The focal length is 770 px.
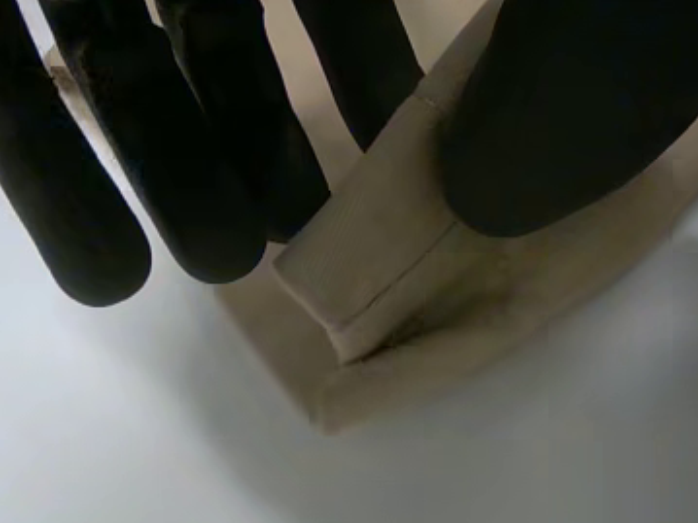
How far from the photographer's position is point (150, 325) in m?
0.19

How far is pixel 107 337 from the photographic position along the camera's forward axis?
20.0 cm

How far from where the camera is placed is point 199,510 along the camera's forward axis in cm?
14.7

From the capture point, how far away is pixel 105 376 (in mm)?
190

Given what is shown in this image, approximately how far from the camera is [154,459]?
16.3 cm

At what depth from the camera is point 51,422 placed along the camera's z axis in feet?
0.63
